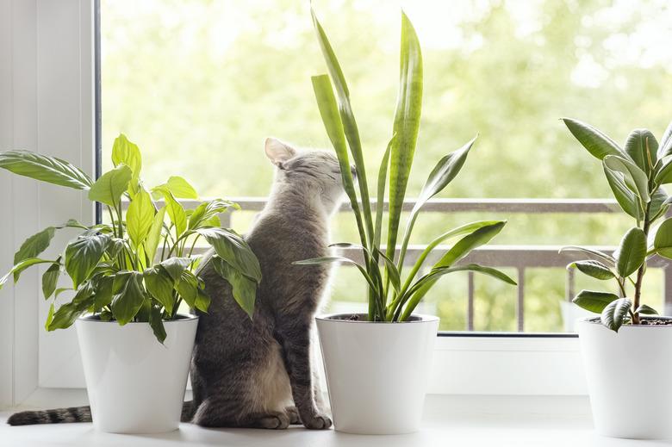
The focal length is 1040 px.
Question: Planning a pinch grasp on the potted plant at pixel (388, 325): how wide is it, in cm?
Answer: 25.9 cm

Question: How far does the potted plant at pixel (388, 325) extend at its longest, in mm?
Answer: 504 mm

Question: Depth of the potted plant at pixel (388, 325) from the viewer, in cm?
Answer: 122.1 cm

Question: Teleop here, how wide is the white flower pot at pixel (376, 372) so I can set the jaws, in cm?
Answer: 13.2 cm

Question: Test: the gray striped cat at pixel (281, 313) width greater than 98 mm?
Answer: yes

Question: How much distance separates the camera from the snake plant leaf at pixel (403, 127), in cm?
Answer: 127.2 cm

